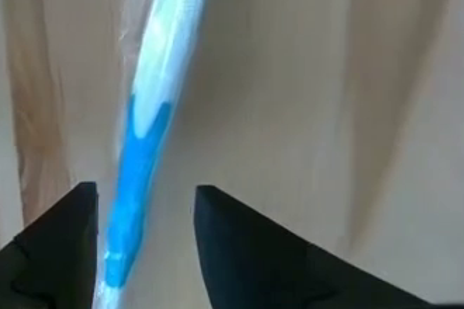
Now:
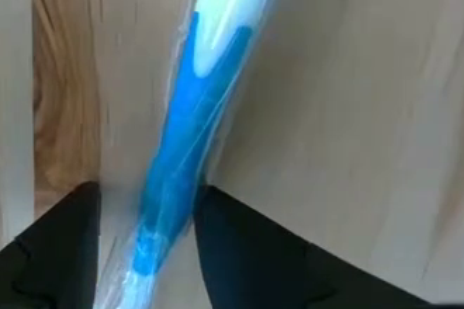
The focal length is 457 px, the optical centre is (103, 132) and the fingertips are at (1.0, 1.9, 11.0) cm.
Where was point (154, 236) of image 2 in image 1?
[118, 256]
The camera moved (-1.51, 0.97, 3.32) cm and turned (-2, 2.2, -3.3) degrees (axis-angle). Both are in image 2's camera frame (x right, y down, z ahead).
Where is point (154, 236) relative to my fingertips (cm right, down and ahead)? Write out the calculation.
Match in image 1: (118, 256)
Lens distortion: small
With the camera's turn undone = (118, 256) rotated by (2, -2.2, 3.3) degrees = (94, 239)
Parallax in x = 94 - 154 = -60 px
Pixels from centre = 94 - 103 = -9 px
Depth = (focal length × move right - pixels from centre × move ahead) / parallax = (457 × (-1.51) - (-9) × 3.32) / (-60) = (-690.07 - (-29.88)) / (-60) = -660.19 / (-60) = 11.0 cm
Right of the camera = (x - centre x) × depth / focal length = (154 - 103) × 11.0 / 457 = 1.2 cm
Down from the camera = (y - centre y) × depth / focal length = (236 - 132) × 11.0 / 457 = 2.5 cm
From the fingertips = (right, down, depth) - fingertips = (1.2, 2.5, 11.0) - (1.0, 1.9, 11.0) = (0.2, 0.6, 0.0) cm
Would closing now pinch that exact spot? yes
